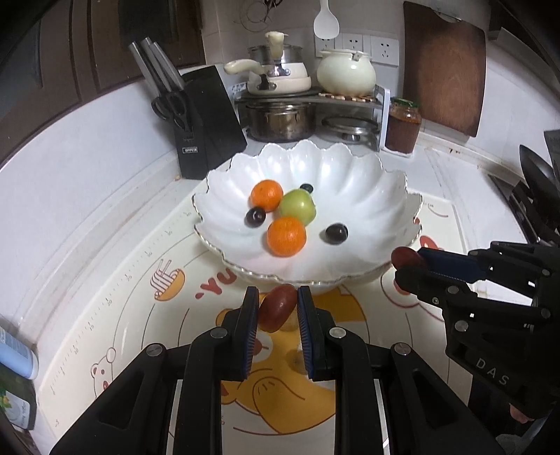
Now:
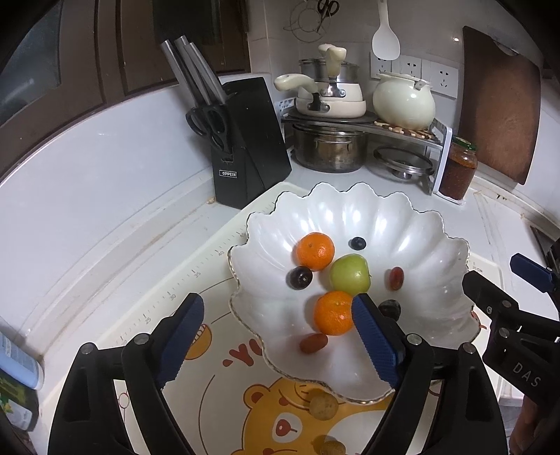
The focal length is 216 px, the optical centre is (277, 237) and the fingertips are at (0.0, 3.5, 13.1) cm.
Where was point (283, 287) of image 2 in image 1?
[242, 225]
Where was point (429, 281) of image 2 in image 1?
[374, 209]
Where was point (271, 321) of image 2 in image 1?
[232, 247]
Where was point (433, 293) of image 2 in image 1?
[379, 217]
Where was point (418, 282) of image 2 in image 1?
[363, 211]
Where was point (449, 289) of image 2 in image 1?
[393, 213]
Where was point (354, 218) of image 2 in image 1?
[300, 167]
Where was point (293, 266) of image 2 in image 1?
[248, 209]
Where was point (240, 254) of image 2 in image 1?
[203, 199]
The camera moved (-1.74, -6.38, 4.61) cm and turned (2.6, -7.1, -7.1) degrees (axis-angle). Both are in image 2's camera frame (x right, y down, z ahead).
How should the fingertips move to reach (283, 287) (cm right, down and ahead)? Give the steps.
Match in image 1: (242, 225)
Lens distortion: small
Without the rotation = (242, 225) rotated by (-2.6, 7.1, 7.1) degrees = (270, 232)
Parallax in y = 232 - 287 = -55 px
Pixels from centre = 232 - 237 = -5 px
Depth = (focal length * move down - pixels from centre * move ahead) / parallax = (216 * (-6.38) - (-5) * 4.61) / (-55) = (-1378.08 - (-23.05)) / (-55) = -1355.03 / (-55) = 24.6 cm
Right of the camera = (x - centre x) * depth / focal length = (283 - 277) * 24.6 / 216 = 0.7 cm
Down from the camera = (y - centre y) * depth / focal length = (287 - 237) * 24.6 / 216 = 5.7 cm
Offset = (right, down, depth) - fingertips = (0.7, 5.7, 24.6) - (0.0, 3.5, 13.1) = (0.7, 2.2, 11.5) cm
Between the fingers? no
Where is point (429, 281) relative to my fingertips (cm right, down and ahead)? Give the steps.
Match in image 1: (374, 209)
Lens distortion: too large to triangulate
Depth by eye ≈ 22.4 cm
Right of the camera ≈ 19.8 cm
Down from the camera ≈ 5.7 cm
Offset = (right, down, depth) - fingertips = (19.8, 5.7, 22.4) - (0.0, 3.5, 13.1) = (19.8, 2.2, 9.3) cm
Between the fingers? no
